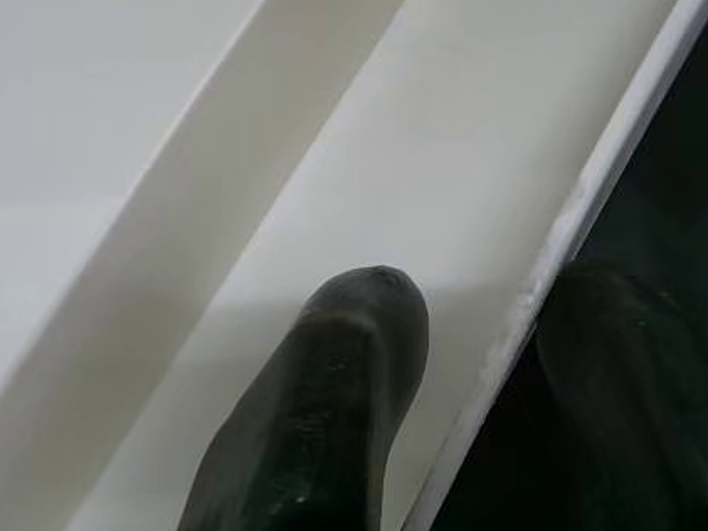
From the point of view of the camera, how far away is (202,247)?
14.3 centimetres

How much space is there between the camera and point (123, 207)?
0.432 ft

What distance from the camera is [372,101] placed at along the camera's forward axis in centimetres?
15.8

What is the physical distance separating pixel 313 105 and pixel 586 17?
6.4 centimetres

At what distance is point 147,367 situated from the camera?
144mm

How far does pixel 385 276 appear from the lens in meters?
0.090

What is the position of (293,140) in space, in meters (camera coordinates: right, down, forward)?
(-0.013, -0.028, 0.152)

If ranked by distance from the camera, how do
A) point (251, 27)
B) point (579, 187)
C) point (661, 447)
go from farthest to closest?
point (251, 27), point (579, 187), point (661, 447)

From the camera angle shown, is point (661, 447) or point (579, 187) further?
point (579, 187)

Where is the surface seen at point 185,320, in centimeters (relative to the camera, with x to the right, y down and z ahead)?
(-3.5, 1.1, 14.8)

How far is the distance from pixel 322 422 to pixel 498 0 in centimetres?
12.8

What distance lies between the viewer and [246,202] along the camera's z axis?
0.146 meters

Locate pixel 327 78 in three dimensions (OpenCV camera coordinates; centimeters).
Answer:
(-0.6, -4.3, 15.5)

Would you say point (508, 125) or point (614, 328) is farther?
point (508, 125)

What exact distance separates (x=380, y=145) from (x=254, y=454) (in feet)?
0.336

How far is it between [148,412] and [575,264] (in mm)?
98

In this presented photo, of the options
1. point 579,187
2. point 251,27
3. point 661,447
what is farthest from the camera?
point 251,27

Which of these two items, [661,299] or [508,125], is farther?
[508,125]

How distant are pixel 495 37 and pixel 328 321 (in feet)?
0.348

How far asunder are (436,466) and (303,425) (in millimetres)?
29

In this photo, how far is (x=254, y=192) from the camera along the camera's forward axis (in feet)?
0.482

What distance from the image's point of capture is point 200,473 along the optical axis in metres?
0.070

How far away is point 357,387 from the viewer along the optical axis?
0.067 meters
